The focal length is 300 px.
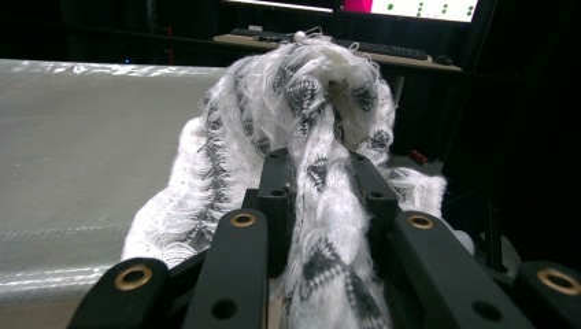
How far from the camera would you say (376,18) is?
1412 mm

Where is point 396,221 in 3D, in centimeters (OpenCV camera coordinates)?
(2.6, 1.4, 7.3)

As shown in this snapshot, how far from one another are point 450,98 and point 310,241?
1980 mm

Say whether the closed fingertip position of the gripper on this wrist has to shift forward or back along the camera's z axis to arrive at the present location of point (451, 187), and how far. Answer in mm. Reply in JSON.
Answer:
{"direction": "forward", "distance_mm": 1098}

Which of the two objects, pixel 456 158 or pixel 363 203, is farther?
pixel 456 158

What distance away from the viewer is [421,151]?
196.6 centimetres

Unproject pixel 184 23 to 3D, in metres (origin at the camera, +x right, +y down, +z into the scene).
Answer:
(-0.588, -0.793, 1.657)

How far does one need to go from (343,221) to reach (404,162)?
2.018 meters

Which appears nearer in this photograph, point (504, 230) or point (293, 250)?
point (293, 250)

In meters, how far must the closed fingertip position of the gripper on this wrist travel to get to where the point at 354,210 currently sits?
0.035

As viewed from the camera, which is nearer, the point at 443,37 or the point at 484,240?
the point at 484,240

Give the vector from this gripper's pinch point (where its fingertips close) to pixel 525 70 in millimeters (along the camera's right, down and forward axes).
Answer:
(769, -321, 859)

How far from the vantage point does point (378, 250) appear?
0.257 feet

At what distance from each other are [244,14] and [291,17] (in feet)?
0.800

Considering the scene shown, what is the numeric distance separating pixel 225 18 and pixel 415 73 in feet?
3.156

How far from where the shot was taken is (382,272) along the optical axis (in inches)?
3.06

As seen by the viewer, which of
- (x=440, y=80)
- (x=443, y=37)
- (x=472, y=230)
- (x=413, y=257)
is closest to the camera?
(x=413, y=257)

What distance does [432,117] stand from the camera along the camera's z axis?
1839 mm

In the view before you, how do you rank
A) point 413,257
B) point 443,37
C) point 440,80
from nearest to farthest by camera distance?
point 413,257, point 440,80, point 443,37

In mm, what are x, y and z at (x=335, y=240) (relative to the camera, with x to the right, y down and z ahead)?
(11, 19, 73)

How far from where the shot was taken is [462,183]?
118.2cm

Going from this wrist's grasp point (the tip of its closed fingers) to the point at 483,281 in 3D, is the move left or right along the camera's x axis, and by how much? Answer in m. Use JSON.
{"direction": "right", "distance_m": 0.026}

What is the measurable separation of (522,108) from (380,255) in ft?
3.860

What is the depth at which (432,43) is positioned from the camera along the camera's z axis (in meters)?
1.455

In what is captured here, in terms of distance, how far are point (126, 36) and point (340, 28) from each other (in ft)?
3.261

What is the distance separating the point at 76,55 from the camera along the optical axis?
1.285 m

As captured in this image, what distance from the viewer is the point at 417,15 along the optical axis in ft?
4.388
